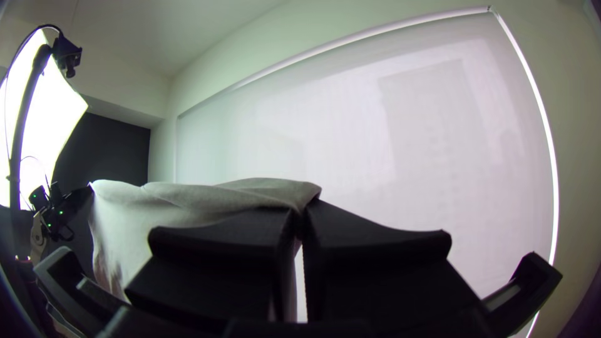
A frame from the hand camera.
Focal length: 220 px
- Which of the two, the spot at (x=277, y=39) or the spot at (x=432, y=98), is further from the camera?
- the spot at (x=277, y=39)
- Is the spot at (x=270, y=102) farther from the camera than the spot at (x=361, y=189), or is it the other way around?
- the spot at (x=270, y=102)
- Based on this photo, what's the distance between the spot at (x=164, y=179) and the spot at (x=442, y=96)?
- 1618 millimeters
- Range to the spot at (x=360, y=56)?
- 708 millimeters
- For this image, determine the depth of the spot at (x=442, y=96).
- 556 millimeters
